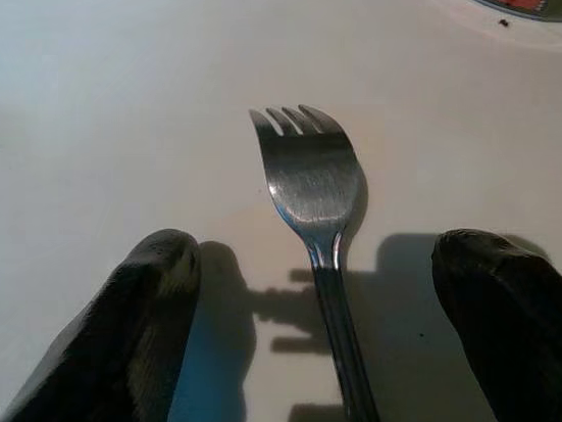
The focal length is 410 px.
How far away from the viewer does pixel (394, 255) sit? Roughly is fine.
Around 0.11 meters
Point to the fork.
(313, 193)
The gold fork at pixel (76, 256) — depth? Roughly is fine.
Gold fork not visible
Measure pixel (224, 230) to pixel (136, 167), straight line. Roughly is fine.
Around 0.03 meters
